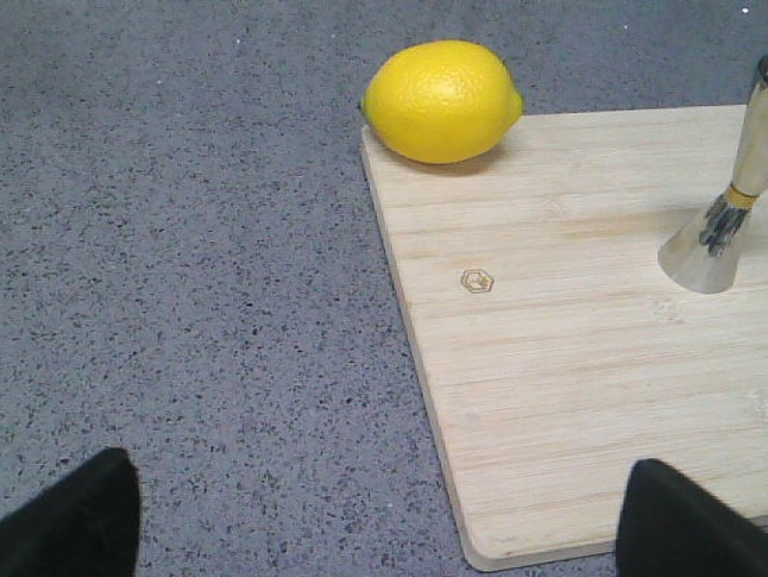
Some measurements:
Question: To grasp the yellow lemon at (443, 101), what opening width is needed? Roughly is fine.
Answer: 3 inches.

